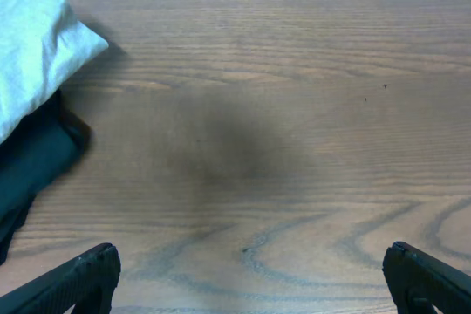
### In the gripper's own coordinates, how far up or down is the shorts located at column 11, row 64 from its approach axis, in inches?
1.6 inches up

### My fingers vs the shorts located at column 11, row 64: how far apart, left to right, in inches?
7.7 inches to the left

### side-to-side offset of the black garment located at column 16, row 182 from fingertips
Answer in inches.
8.4 inches to the left

### Estimate how much forward motion is left before the fingertips come level with the black garment located at column 16, row 182. Answer in inches.
Approximately 5.7 inches

### Robot, how far forward along the gripper's axis is the shorts located at column 11, row 64 from your fingertips, in inches?
Approximately 6.5 inches

